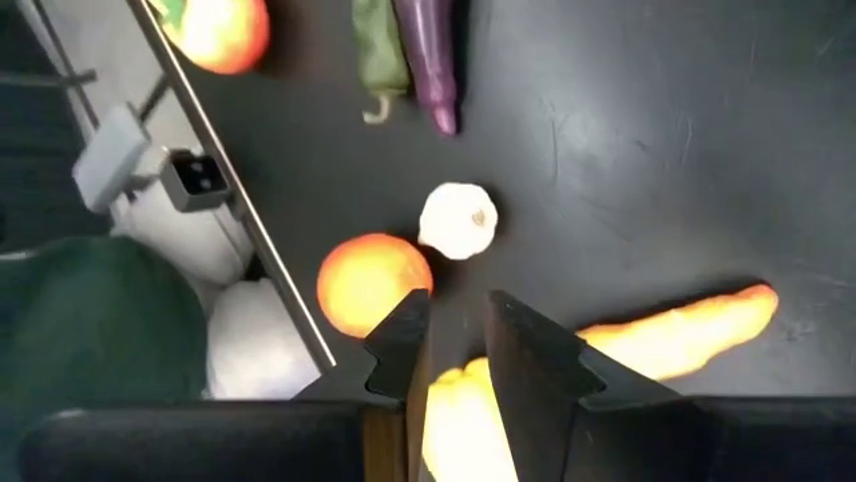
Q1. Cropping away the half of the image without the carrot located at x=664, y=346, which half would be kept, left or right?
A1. Right

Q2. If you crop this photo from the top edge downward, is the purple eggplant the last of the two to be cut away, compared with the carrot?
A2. No

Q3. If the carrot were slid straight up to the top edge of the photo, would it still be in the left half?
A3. No

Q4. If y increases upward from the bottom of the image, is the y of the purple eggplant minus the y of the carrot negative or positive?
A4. Positive

